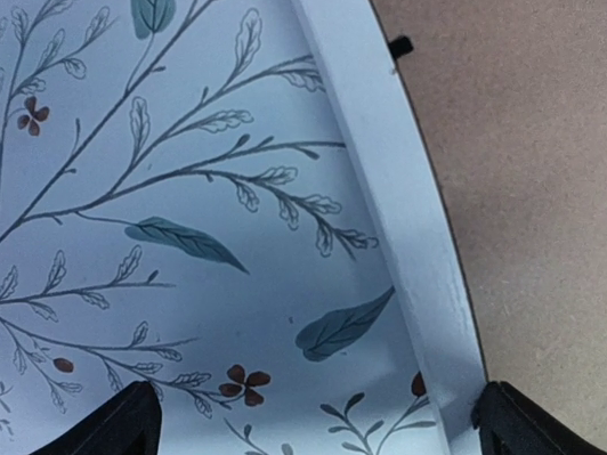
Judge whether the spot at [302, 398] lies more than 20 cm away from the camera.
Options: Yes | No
No
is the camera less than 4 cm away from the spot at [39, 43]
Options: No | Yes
No
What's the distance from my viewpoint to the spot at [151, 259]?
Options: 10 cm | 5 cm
10 cm
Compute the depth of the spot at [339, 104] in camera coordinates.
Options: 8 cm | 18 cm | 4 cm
8 cm
